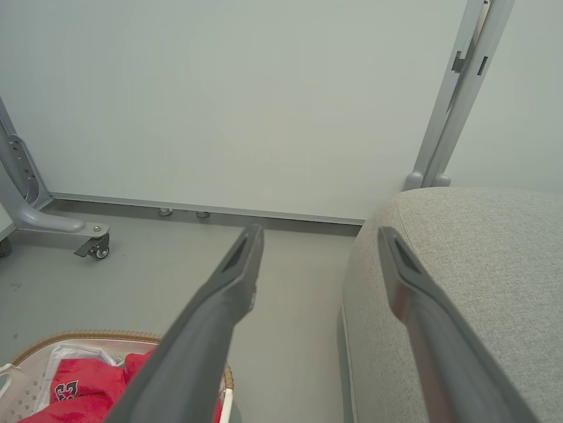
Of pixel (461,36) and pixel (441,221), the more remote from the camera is pixel (461,36).
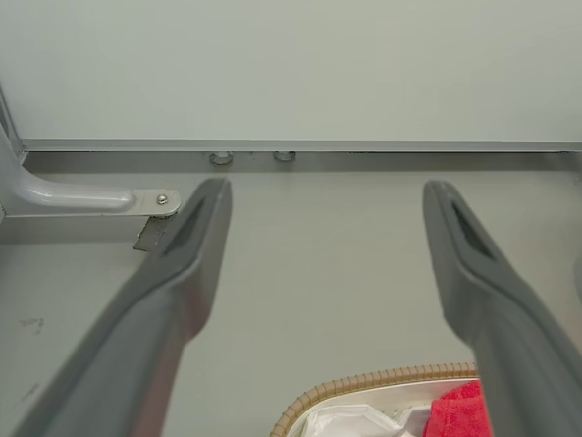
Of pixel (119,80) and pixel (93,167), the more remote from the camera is pixel (93,167).
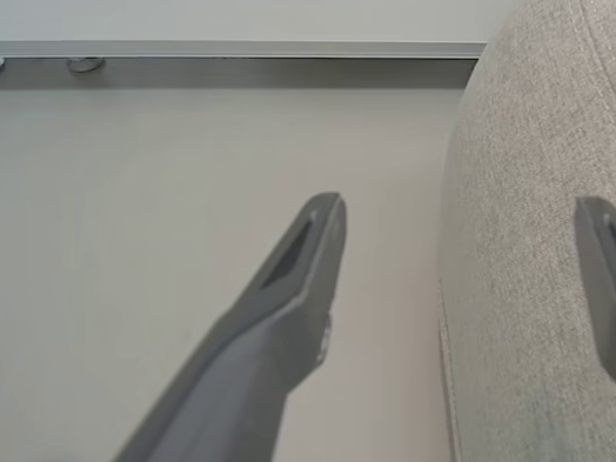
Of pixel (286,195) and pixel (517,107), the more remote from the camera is pixel (286,195).
